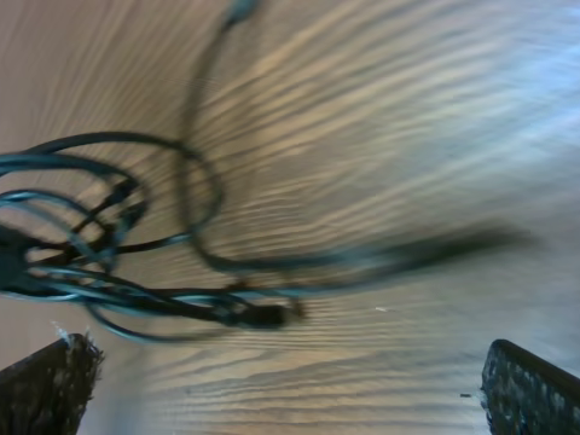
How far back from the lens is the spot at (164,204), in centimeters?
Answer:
30.0 centimeters.
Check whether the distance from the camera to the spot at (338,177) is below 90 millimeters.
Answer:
No.
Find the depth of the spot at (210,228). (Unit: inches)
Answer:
10.5 inches.
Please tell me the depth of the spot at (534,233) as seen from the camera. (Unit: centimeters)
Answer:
14.3 centimeters.
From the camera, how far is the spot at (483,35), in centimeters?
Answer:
14.2 centimeters.
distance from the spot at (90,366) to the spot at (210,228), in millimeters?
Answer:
179 millimeters.
